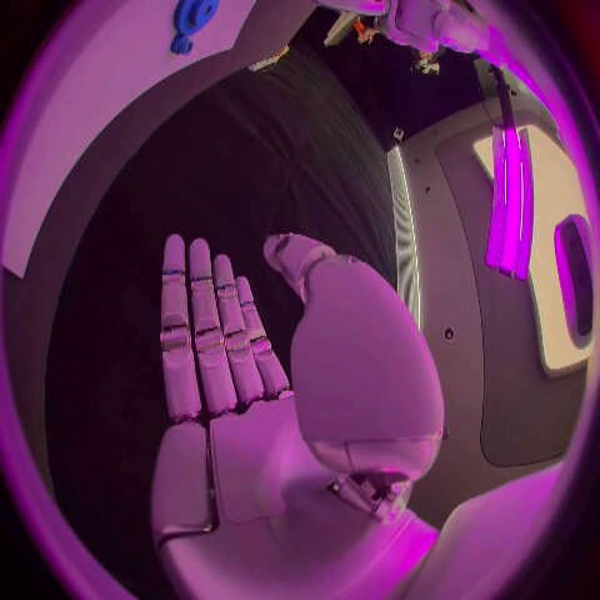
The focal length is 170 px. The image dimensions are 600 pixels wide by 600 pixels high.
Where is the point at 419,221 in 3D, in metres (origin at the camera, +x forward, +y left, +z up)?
(1.494, -1.358, 0.682)

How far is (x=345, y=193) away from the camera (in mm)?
1001

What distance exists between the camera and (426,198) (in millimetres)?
1441

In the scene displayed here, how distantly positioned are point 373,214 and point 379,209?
7.49 inches

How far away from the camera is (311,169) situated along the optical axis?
2.671 ft

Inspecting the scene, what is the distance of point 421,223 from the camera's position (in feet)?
4.817

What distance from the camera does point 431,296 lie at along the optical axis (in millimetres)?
1294

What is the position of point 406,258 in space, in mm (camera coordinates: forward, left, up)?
(1466, -1115, 331)

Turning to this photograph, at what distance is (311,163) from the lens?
819 millimetres

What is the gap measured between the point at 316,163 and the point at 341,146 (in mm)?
440

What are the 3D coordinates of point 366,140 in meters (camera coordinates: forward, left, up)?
(1.447, -0.778, 1.393)

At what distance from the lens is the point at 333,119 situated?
105.2 cm

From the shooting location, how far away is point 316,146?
0.867 meters

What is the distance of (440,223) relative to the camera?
1301 mm

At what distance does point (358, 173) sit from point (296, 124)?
25.08 inches

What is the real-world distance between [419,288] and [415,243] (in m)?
0.410

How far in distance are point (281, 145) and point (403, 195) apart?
1.689 metres
